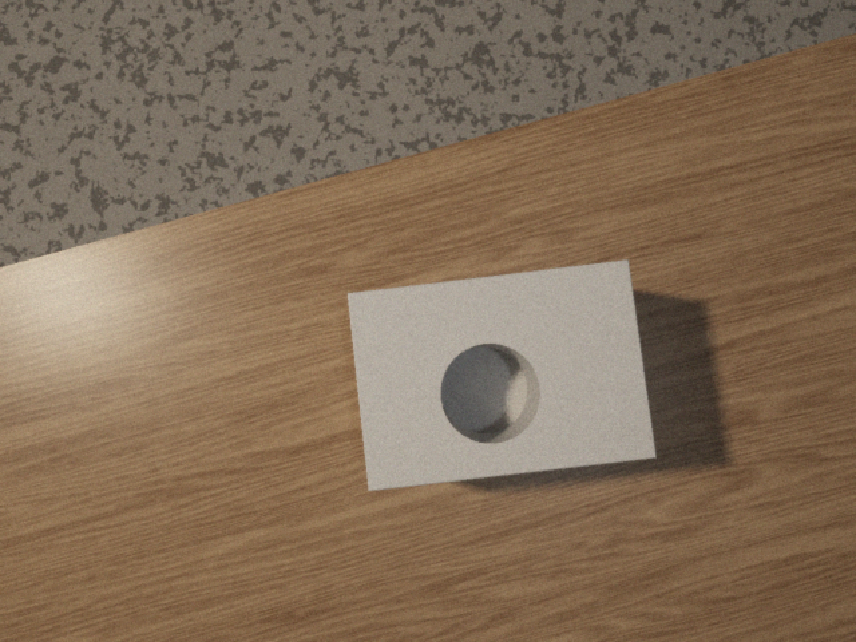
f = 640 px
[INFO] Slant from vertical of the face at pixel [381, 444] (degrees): 90
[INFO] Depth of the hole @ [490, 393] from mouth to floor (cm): 4.2
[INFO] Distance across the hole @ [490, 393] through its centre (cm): 4.3
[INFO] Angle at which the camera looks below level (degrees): 86
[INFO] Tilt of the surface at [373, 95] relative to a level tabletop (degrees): 0
